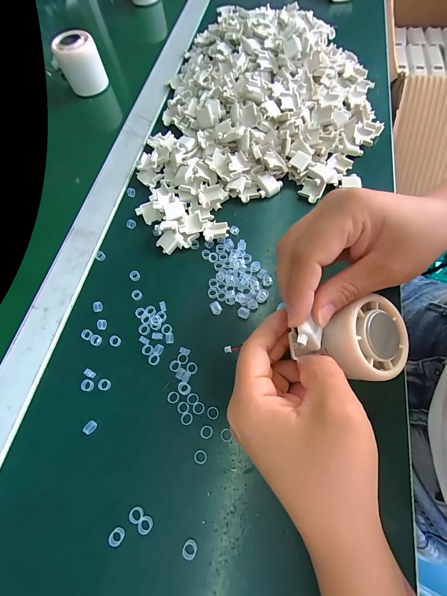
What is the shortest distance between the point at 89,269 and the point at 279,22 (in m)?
0.441

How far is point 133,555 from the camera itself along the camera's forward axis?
17.9 centimetres

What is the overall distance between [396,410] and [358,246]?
0.157 metres

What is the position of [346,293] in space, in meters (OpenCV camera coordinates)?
(0.073, -0.003, 0.161)

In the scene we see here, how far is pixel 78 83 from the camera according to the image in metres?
0.388

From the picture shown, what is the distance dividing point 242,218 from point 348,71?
0.275 metres

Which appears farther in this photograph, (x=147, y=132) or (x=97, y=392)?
(x=147, y=132)

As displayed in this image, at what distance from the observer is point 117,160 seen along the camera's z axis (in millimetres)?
337

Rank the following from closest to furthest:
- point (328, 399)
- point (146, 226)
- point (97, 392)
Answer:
1. point (328, 399)
2. point (97, 392)
3. point (146, 226)

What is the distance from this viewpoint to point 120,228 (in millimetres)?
291

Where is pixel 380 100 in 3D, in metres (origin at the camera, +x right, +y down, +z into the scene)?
(0.203, -0.256, 0.351)

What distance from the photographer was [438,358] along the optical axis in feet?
0.843

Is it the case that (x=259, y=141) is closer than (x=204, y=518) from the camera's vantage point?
No

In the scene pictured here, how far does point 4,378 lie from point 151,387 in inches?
5.19

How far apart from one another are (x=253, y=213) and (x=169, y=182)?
105 mm

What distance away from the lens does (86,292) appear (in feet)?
0.868

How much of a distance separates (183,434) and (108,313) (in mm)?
126

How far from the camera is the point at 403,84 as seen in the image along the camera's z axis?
38.5 cm

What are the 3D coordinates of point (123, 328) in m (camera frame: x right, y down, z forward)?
(-0.091, 0.028, 0.246)

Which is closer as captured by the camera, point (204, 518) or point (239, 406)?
point (239, 406)

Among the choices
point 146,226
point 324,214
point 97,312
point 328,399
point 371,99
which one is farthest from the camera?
point 371,99

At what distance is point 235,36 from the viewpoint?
0.378 meters

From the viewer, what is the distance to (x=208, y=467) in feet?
0.652
